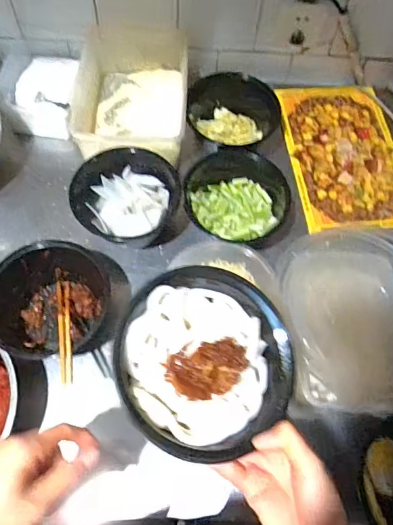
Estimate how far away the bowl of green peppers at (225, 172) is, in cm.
70.1
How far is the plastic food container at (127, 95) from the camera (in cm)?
78.4
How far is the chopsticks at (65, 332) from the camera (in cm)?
57.4
